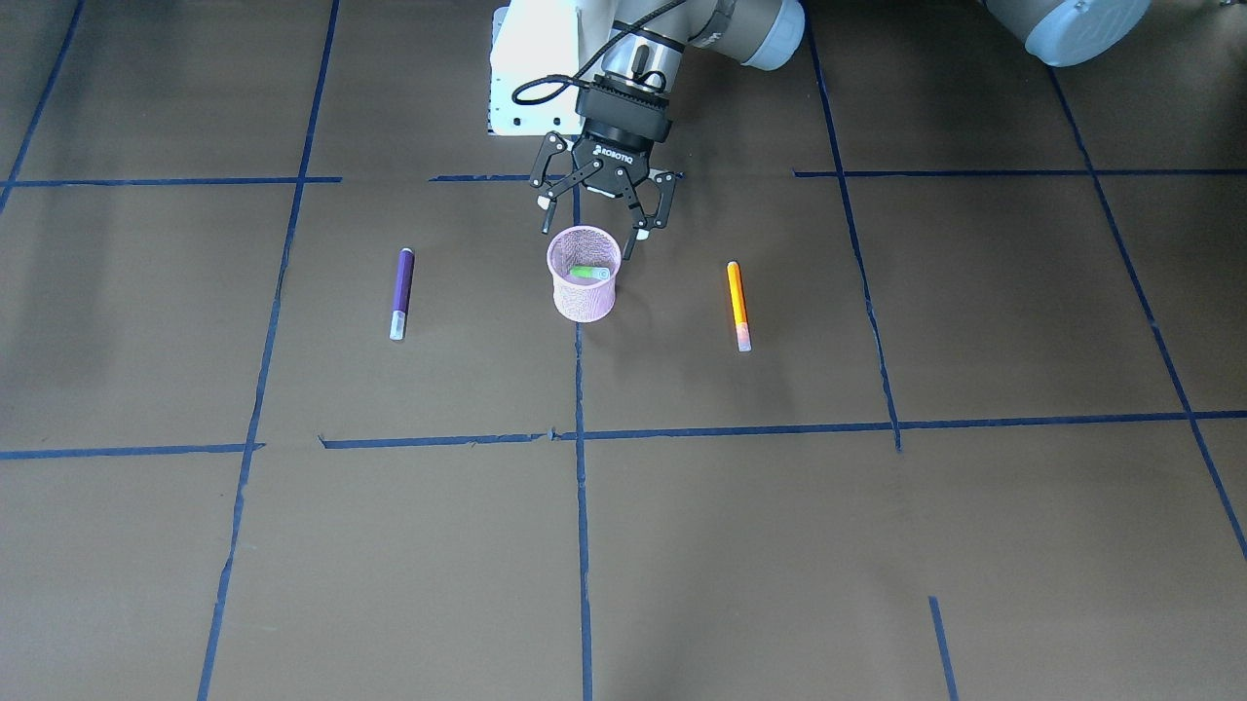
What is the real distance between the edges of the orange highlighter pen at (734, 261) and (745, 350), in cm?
13.3
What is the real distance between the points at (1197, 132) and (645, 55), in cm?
102.4
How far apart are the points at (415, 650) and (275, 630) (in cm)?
15.4
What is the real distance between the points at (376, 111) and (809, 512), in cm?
85.0
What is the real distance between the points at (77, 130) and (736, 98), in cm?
98.5
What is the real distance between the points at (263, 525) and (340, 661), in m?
0.182
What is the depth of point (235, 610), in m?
0.739
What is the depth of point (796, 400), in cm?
86.7
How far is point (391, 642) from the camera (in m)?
0.732
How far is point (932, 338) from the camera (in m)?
0.916
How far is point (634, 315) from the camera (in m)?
0.906
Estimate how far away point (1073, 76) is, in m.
1.128
